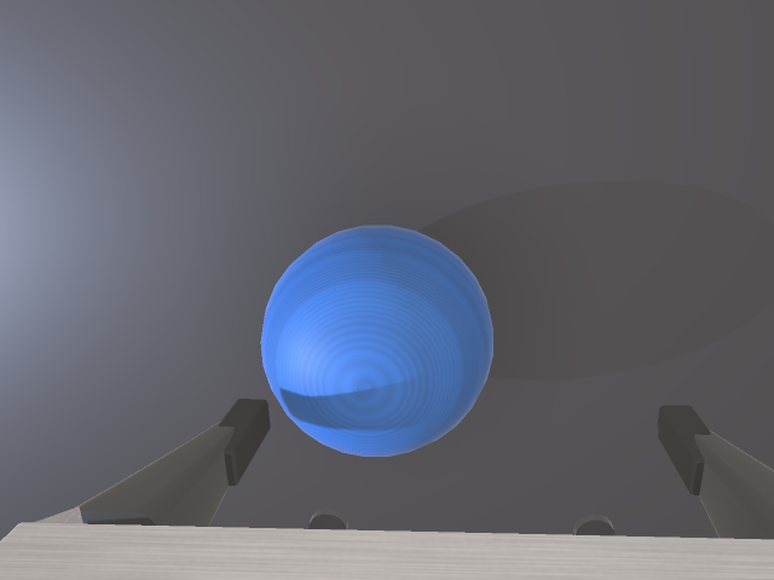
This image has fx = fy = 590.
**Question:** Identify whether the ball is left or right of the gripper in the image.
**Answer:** Left.

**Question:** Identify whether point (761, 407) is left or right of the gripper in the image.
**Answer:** Right.

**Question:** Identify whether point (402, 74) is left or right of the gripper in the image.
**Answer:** Left.

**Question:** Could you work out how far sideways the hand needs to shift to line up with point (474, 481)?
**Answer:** Right by 0.2 inches.

